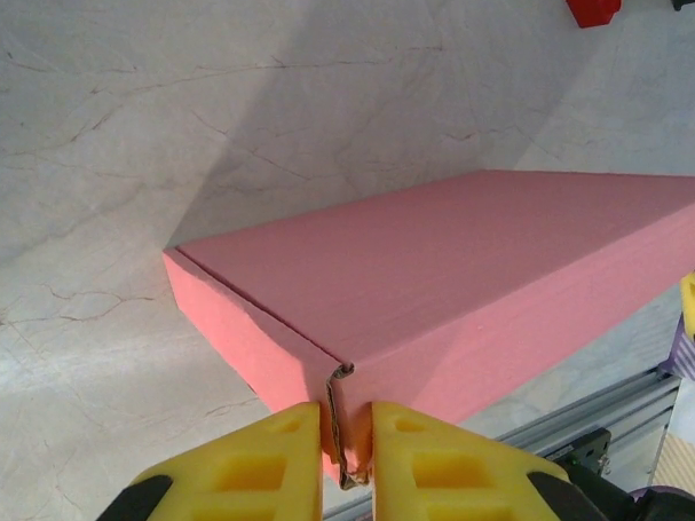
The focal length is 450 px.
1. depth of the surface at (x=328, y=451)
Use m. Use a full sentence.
From the viewpoint of this photo, the surface at (x=328, y=451) is 0.09 m away.
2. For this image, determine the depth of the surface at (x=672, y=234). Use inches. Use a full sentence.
Seen from the camera, the surface at (x=672, y=234) lies at a depth of 6 in.
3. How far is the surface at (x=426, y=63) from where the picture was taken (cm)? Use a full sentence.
The camera is separated from the surface at (x=426, y=63) by 24 cm.
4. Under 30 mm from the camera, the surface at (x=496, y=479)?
No
